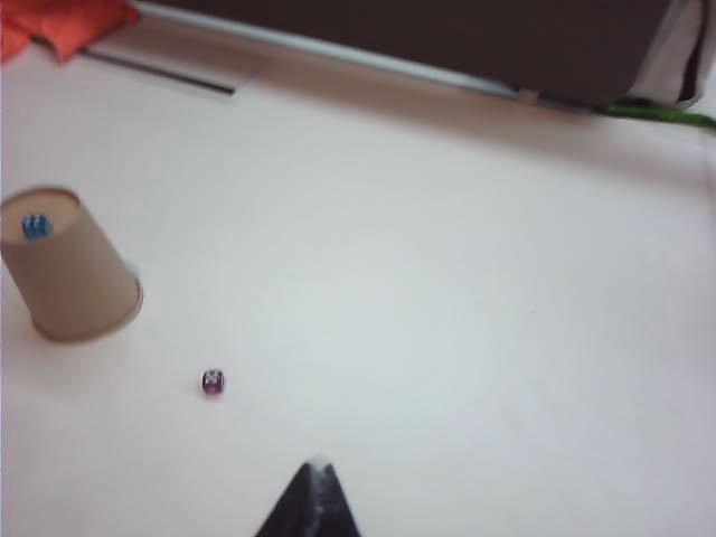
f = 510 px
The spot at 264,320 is 0.00 m above the tabletop.
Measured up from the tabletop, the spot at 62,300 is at 0.04 m.
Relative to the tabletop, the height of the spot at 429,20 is 0.08 m.
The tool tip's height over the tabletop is 0.22 m.
